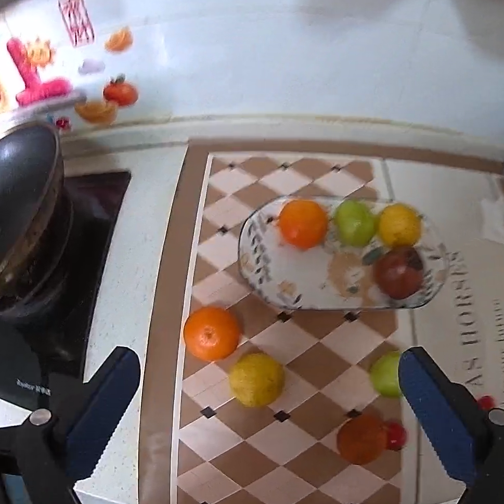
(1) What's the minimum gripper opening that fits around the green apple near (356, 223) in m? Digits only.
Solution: 0.052
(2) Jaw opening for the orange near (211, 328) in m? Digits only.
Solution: 0.063
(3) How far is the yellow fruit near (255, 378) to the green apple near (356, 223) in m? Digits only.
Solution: 0.217
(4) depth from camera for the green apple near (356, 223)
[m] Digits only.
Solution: 0.381
